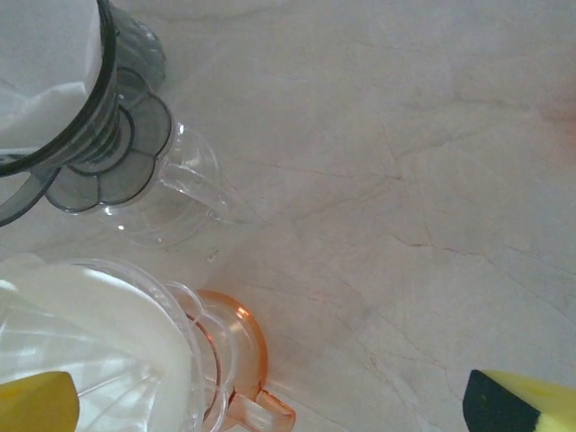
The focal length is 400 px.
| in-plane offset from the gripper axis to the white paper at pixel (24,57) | left: 9.9 cm, up: 7.0 cm |
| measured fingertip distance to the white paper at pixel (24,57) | 16.1 cm |
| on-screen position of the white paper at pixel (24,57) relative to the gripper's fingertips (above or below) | above |
